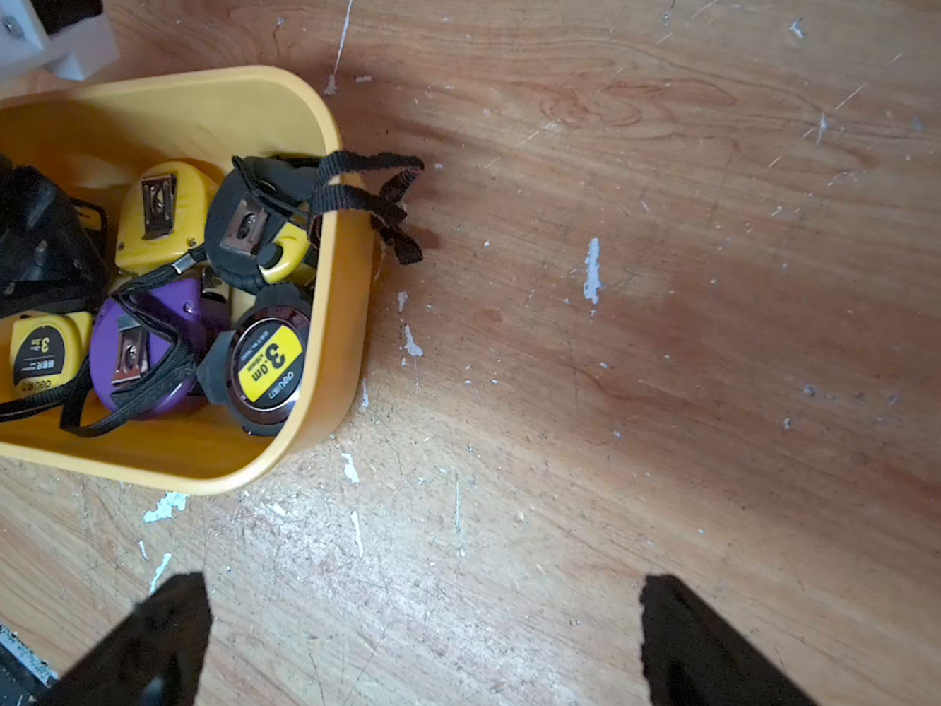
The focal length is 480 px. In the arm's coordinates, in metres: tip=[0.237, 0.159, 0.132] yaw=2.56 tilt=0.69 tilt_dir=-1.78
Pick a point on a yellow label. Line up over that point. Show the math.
Yellow label: pixel (259, 374)
Spot straight below the gripper: (512, 506)
Gap right in the picture ≈ -0.102 m
Gap up in the picture ≈ 0.051 m
Picture right, in the arm's axes = (cos(yaw), sin(yaw)) = (cos(2.56), sin(2.56)) = (-0.836, 0.549)
Picture up, in the arm's axes = (-sin(yaw), cos(yaw)) = (-0.549, -0.836)
Move = gap right × picture right + gap up × picture up = -0.102 × (-0.836, 0.549) + 0.051 × (-0.549, -0.836) = (0.057, -0.099) m
New position = tip + move = (0.237, 0.159) + (0.057, -0.099) = (0.294, 0.060) m
Distance to move = √(0.057² + (-0.099)²) = 0.114 m
Lined up before the move (within 0.02 m)? 0.114 ≥ 0.02, so no
